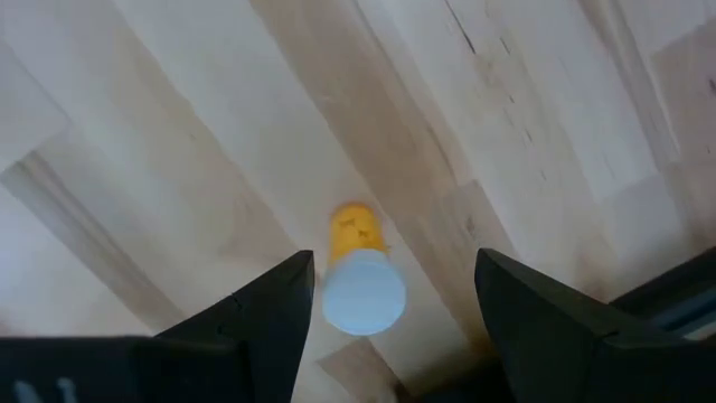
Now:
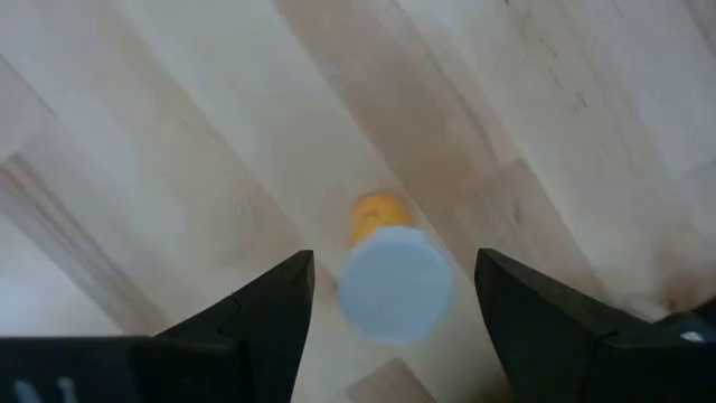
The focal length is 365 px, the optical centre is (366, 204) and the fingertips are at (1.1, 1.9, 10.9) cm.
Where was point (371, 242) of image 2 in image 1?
[347, 252]
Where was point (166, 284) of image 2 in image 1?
[165, 268]
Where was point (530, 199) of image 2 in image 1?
[480, 213]
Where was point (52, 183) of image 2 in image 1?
[65, 177]
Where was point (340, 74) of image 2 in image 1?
[329, 102]
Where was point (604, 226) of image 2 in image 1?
[538, 238]
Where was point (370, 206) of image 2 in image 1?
[347, 217]
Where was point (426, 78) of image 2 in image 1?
[401, 110]
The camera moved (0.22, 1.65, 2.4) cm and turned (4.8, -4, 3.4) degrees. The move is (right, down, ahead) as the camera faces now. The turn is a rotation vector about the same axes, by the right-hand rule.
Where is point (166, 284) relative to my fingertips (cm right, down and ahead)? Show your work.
Same point in image 1: (165, 268)
Lens distortion: small
Without the rotation = (165, 268) rotated by (-4.8, 4, -3.4) degrees = (198, 308)
Parallax in x = 198 - 166 = 32 px
Pixels from centre = 198 - 366 = -168 px
Depth = (focal length × move right - pixels from centre × move ahead) / parallax = (365 × 0.22 - (-168) × 2.4) / 32 = (80.3 - (-403.2)) / 32 = 483.5 / 32 = 15.1 cm
Right of the camera ≈ -8.4 cm
Down from the camera ≈ 3.4 cm
From the fingertips = (right, down, depth) - fingertips = (-8.4, 3.4, 15.1) - (1.1, 1.9, 10.9) = (-9.5, 1.5, 4.2) cm
Between the fingers? no
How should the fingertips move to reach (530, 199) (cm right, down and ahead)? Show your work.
Same point in image 1: (480, 213)
Lens distortion: small
Without the rotation = (480, 213) rotated by (-4.8, 4, -3.4) degrees = (511, 237)
Parallax in y = 237 - 199 = 38 px
Pixels from centre = 237 - 204 = 33 px
Depth = (focal length × move down - pixels from centre × move ahead) / parallax = (365 × 1.65 - 33 × 2.4) / 38 = (602.25 - 79.2) / 38 = 523.05 / 38 = 13.8 cm
Right of the camera = (x - centre x) × depth / focal length = (530 - 366) × 13.8 / 365 = 6.2 cm
Down from the camera = (y - centre y) × depth / focal length = (199 - 204) × 13.8 / 365 = -0.2 cm
From the fingertips = (right, down, depth) - fingertips = (6.2, -0.2, 13.8) - (1.1, 1.9, 10.9) = (5.1, -2.1, 2.9) cm
Between the fingers? no
